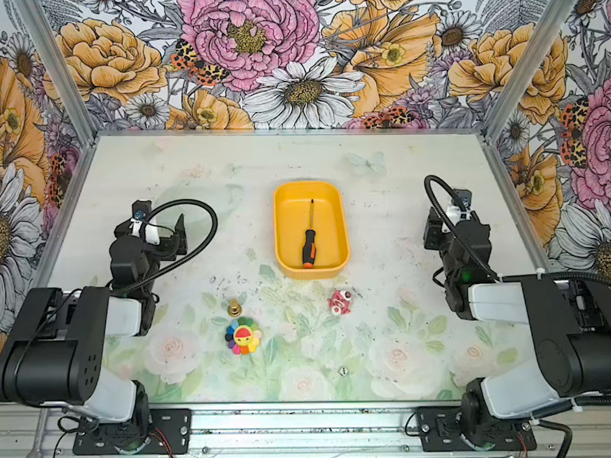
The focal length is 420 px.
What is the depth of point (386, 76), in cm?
113.4
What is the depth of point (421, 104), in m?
1.213
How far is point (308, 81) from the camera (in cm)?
114.5
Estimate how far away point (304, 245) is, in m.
0.987
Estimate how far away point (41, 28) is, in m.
0.985
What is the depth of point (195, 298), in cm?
92.1
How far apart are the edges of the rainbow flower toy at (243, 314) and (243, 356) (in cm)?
7.7
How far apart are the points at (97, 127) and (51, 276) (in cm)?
48.7
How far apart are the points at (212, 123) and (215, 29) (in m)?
0.316
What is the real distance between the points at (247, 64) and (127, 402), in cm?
79.2
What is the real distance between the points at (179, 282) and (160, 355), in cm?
15.8
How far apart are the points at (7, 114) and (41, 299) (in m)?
0.564
